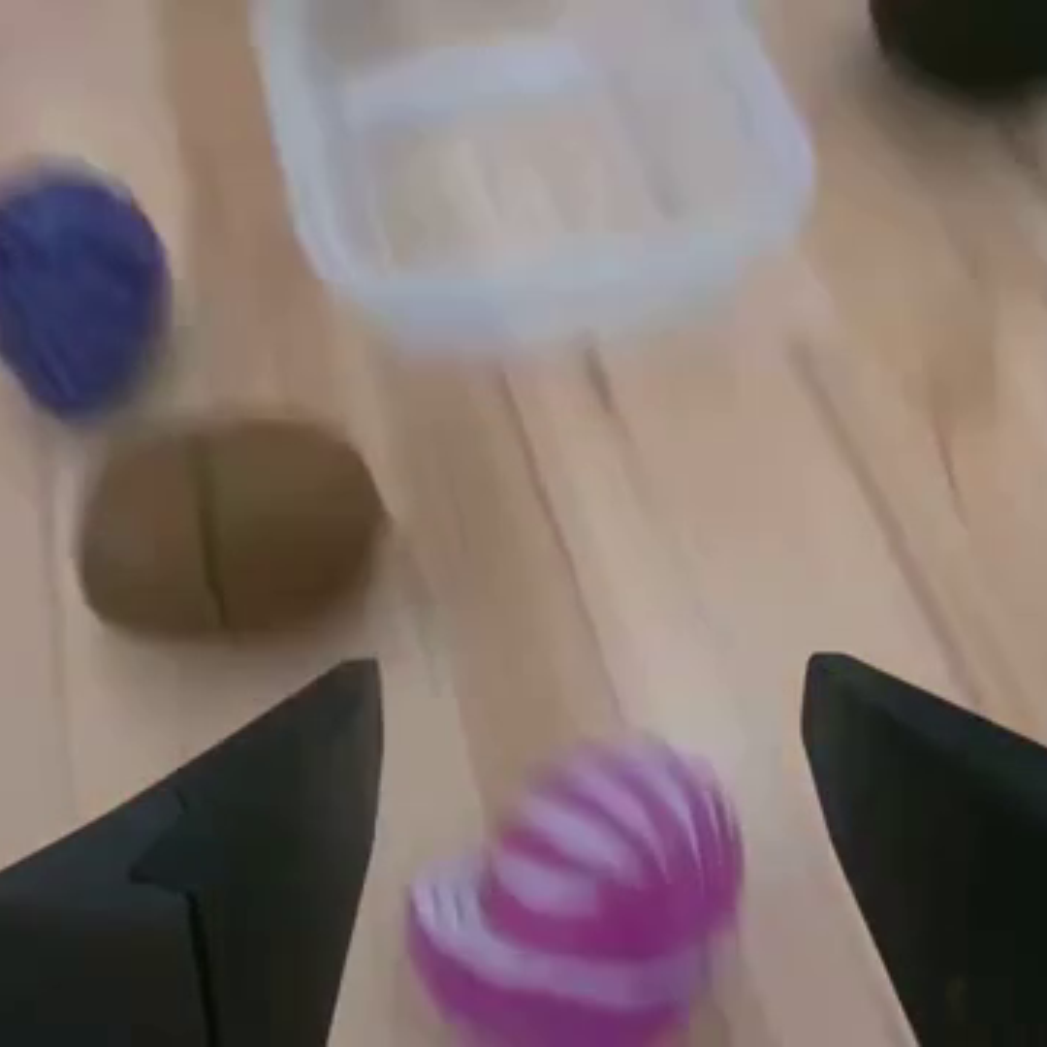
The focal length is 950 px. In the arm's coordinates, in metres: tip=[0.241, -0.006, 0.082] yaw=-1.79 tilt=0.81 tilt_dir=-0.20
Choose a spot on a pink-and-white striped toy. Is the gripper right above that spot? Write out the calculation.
Pink-and-white striped toy: pixel (565, 929)
Going straight down, the gripper lands at: (569, 801)
Error right in the picture ≈ -0.001 m
Error up in the picture ≈ -0.022 m
Picture right, in the arm's axes = (cos(yaw), sin(yaw)) = (cos(-1.79), sin(-1.79)) = (-0.217, -0.976)
Picture up, in the arm's axes = (-sin(yaw), cos(yaw)) = (0.976, -0.217)
Move = error right × picture right + error up × picture up = -0.001 × (-0.217, -0.976) + (-0.022) × (0.976, -0.217) = (-0.021, 0.006) m
New position = tip + move = (0.241, -0.006) + (-0.021, 0.006) = (0.220, 0.000) m
Distance to move = √((-0.021)² + 0.006²) = 0.022 m
Lined up (within 0.02 m)? 0.022 ≥ 0.02, so no
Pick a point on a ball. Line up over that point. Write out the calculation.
Ball: pixel (68, 257)
Going straight down, the gripper lands at: (569, 801)
Error right in the picture ≈ -0.119 m
Error up in the picture ≈ 0.128 m
Picture right, in the arm's axes = (cos(yaw), sin(yaw)) = (cos(-1.79), sin(-1.79)) = (-0.217, -0.976)
Picture up, in the arm's axes = (-sin(yaw), cos(yaw)) = (0.976, -0.217)
Move = error right × picture right + error up × picture up = -0.119 × (-0.217, -0.976) + 0.128 × (0.976, -0.217) = (0.151, 0.088) m
New position = tip + move = (0.241, -0.006) + (0.151, 0.088) = (0.392, 0.082) m
Distance to move = √(0.151² + 0.088²) = 0.175 m
Lined up before the move (within 0.02 m)? 0.175 ≥ 0.02, so no
